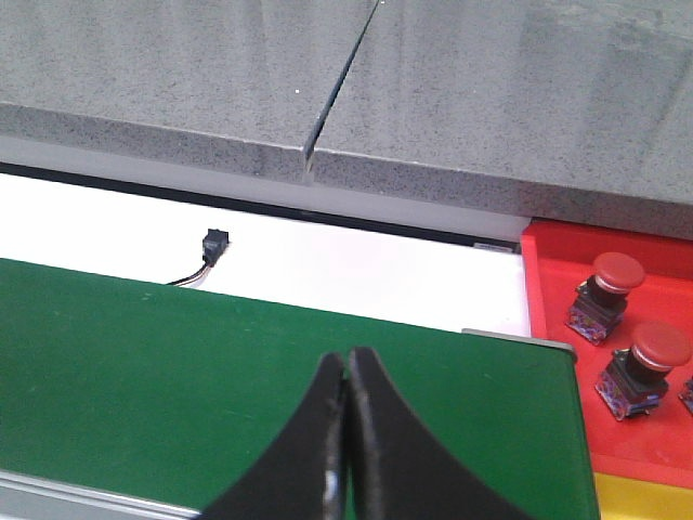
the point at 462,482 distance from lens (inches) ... 2.6
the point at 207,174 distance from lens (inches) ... 21.6
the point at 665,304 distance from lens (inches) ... 19.5
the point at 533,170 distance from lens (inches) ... 19.0
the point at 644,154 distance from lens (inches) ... 20.2
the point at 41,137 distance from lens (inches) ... 21.4
